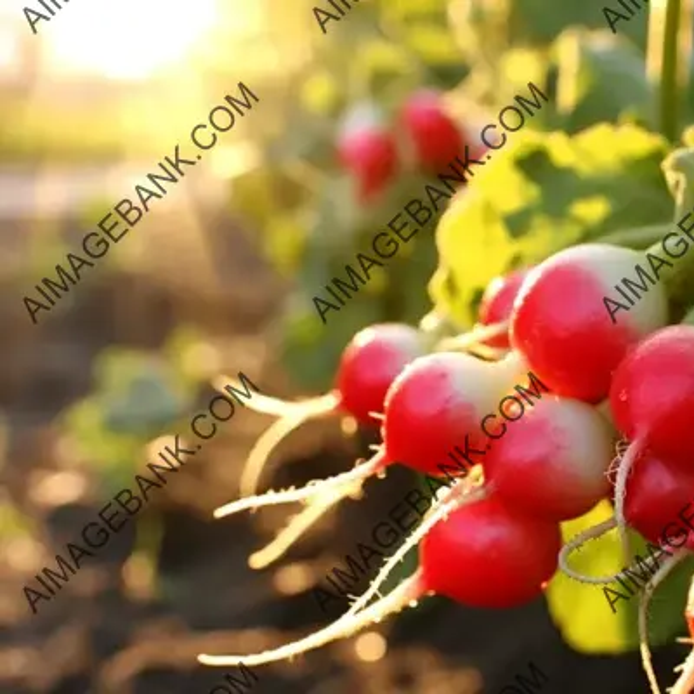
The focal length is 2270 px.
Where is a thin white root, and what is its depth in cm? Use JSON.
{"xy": [333, 628], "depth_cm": 44.1}
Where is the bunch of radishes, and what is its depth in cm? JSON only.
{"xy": [392, 150], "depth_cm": 90.1}
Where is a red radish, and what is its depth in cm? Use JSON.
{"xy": [450, 569], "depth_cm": 43.8}
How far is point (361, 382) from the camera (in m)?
0.485
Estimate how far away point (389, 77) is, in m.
1.060
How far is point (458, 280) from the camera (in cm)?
53.6
